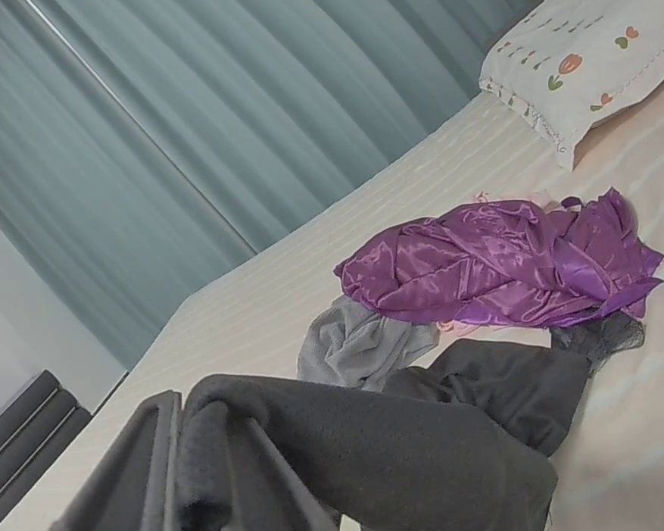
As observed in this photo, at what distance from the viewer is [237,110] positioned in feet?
5.241

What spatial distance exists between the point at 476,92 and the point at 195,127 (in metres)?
1.207

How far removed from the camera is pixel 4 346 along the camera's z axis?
2.175 meters

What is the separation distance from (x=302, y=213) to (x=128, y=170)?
94.5cm

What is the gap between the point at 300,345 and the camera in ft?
2.632

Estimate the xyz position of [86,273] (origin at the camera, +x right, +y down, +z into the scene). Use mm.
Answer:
(-1589, 97, 2263)

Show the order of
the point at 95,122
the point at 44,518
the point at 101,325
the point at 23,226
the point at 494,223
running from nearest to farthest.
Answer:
the point at 494,223
the point at 44,518
the point at 95,122
the point at 23,226
the point at 101,325

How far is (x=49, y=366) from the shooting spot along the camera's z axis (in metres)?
2.249

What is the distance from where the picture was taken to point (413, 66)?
1447mm

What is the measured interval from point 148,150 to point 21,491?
2183 mm

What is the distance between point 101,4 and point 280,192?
1.261m

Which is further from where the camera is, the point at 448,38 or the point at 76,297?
the point at 76,297

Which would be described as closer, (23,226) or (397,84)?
(397,84)

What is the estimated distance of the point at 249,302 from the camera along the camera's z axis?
1.211 m

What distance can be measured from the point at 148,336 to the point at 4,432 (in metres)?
1.162

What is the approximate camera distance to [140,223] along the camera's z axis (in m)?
1.986

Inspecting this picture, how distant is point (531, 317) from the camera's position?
47.4 centimetres

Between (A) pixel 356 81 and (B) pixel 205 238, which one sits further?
(B) pixel 205 238

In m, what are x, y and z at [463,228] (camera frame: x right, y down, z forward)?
(0.176, -0.045, 0.541)

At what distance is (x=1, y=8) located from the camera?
1.330 m

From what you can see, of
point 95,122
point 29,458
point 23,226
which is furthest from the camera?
point 23,226

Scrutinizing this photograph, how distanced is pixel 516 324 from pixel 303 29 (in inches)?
53.86

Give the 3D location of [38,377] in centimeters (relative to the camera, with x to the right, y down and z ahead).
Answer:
(-190.1, 86.2, 215.2)
